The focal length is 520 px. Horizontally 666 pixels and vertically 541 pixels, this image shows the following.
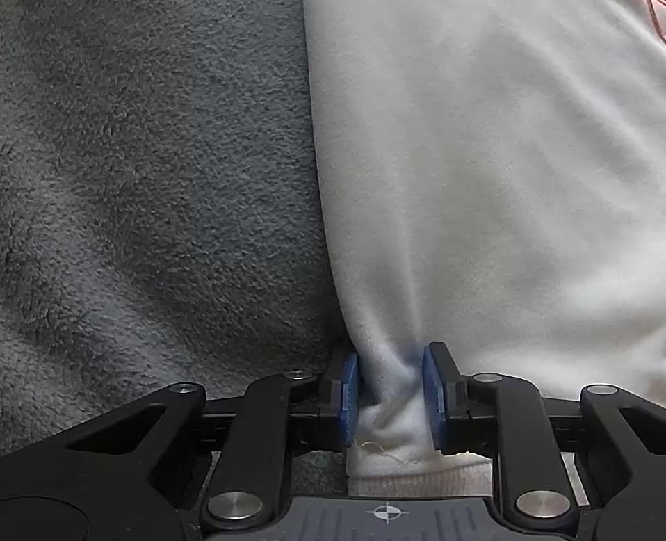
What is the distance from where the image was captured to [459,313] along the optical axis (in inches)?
5.93

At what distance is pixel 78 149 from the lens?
136mm

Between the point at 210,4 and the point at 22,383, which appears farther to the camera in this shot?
the point at 210,4

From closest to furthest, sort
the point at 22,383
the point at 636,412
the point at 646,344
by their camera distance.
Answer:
the point at 636,412 → the point at 22,383 → the point at 646,344

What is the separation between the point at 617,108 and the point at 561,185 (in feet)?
0.202

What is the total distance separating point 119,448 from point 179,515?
0.084 ft

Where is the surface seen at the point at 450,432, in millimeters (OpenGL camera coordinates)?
(23, -32, -99)

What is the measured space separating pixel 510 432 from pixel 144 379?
0.308ft

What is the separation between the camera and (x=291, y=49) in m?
0.162

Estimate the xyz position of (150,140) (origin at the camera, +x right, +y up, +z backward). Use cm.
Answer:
(-5.4, 3.7, -14.3)

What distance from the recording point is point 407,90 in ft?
0.527

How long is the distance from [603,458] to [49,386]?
5.06 inches

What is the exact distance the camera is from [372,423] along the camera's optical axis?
13.6 cm

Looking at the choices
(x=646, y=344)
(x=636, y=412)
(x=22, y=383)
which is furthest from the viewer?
(x=646, y=344)

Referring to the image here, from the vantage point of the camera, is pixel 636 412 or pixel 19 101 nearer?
pixel 636 412

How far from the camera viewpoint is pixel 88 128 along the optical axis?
138 mm

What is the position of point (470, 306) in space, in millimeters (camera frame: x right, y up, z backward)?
(41, -11, -152)

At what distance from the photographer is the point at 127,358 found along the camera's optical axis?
0.130m

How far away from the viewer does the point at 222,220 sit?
5.76 inches

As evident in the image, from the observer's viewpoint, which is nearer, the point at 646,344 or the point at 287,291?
the point at 287,291

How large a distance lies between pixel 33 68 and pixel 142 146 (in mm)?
46

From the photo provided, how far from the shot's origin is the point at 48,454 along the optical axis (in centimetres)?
7.2

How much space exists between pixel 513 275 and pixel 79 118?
141mm
